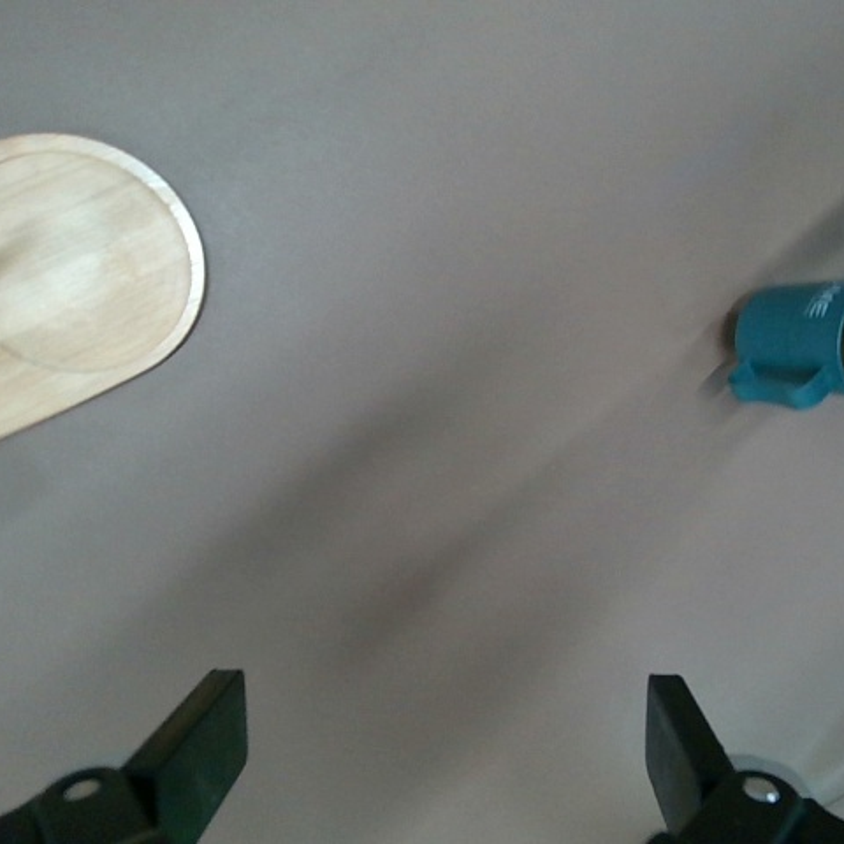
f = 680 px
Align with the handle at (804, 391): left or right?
Right, as far as I can tell.
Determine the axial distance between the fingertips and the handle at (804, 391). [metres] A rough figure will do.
I'd say 0.30 metres.
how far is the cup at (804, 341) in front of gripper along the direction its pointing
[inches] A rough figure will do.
About 12 inches, forward only.
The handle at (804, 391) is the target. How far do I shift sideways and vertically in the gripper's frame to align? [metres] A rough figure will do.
You'd move 0.22 metres to the right and 0.06 metres up.
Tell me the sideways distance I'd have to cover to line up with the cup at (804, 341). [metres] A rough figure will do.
I'd say 0.22 metres to the right.
